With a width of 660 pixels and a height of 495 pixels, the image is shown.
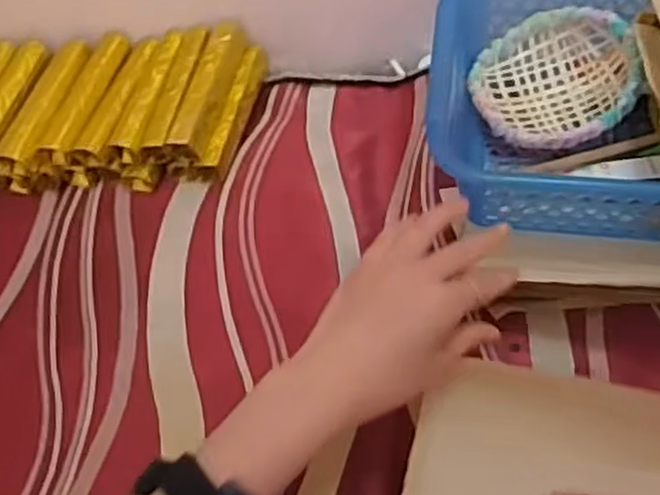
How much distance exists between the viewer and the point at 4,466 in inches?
18.64

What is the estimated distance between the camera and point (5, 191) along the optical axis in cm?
61.8

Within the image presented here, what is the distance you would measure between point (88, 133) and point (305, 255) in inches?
7.82

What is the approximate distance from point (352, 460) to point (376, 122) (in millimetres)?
291

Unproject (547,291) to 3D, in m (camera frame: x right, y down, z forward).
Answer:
(0.129, 0.026, 0.434)

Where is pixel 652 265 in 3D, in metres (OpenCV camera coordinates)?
(0.216, 0.012, 0.484)

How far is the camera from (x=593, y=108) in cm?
57.2

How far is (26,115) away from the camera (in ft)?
2.010

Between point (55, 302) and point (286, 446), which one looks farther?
point (55, 302)

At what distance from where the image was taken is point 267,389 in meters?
0.374

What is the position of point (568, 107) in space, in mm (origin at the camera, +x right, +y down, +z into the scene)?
(190, -111, 581)

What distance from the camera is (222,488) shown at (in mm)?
352

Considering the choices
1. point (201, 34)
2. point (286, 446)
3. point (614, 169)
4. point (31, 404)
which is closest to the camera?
point (286, 446)

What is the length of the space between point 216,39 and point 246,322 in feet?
0.826

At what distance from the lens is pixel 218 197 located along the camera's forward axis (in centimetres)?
59.1

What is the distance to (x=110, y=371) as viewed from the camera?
50.7cm

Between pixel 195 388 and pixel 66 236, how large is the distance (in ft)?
0.581

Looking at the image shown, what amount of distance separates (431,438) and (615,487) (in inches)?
4.17

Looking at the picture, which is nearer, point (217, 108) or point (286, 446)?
point (286, 446)

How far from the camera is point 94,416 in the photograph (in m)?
0.486

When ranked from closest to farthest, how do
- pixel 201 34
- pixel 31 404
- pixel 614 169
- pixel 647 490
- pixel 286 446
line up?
1. pixel 286 446
2. pixel 647 490
3. pixel 31 404
4. pixel 614 169
5. pixel 201 34

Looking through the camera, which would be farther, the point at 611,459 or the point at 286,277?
the point at 286,277

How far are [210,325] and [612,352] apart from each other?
26.8 centimetres
